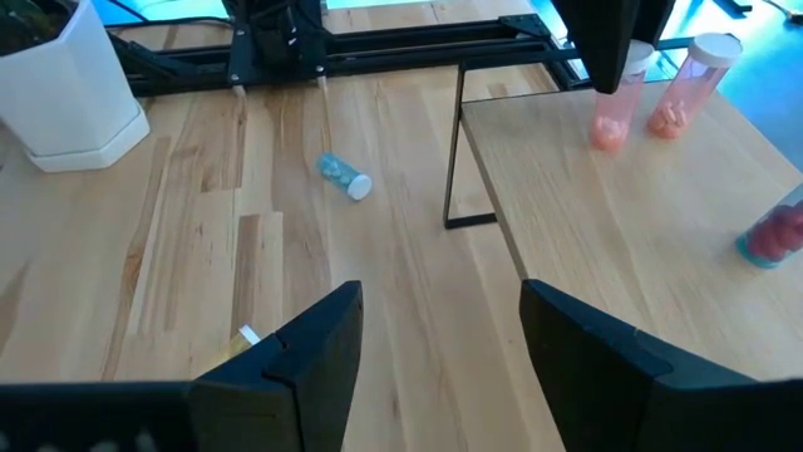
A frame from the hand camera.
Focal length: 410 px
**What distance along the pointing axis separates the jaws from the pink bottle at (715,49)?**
~6.1 inches.

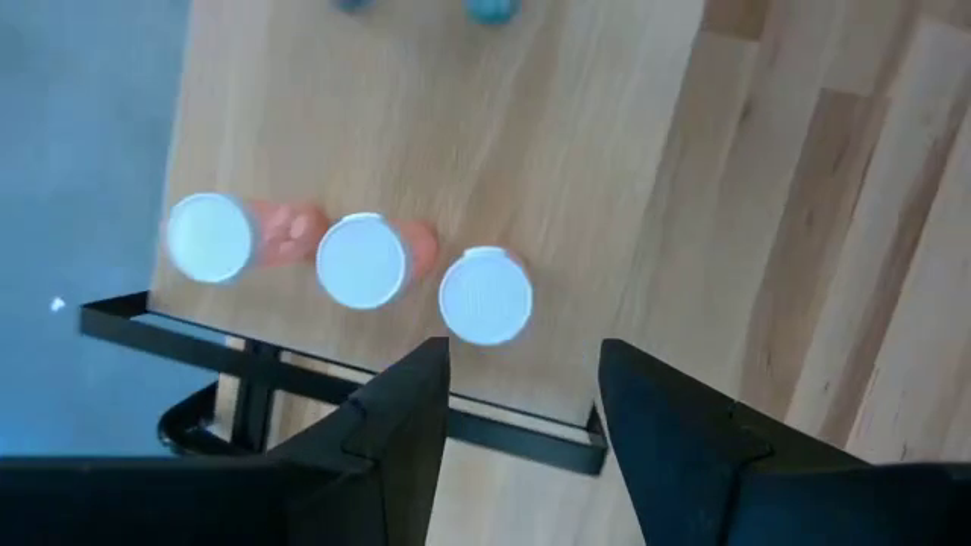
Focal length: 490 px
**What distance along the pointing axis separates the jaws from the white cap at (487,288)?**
~1.2 inches.

